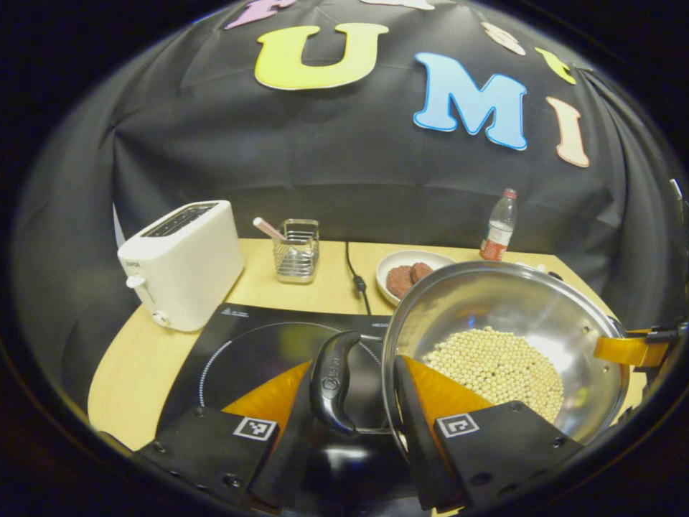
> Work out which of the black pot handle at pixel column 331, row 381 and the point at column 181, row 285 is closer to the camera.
the black pot handle at pixel column 331, row 381
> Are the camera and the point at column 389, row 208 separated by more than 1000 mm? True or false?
False
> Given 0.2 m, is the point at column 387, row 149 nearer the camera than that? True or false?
False
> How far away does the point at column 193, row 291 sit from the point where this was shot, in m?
0.295 m or so.
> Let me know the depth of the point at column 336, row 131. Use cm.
45.6 cm.
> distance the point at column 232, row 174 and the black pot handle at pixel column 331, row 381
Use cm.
57.1 cm or so.
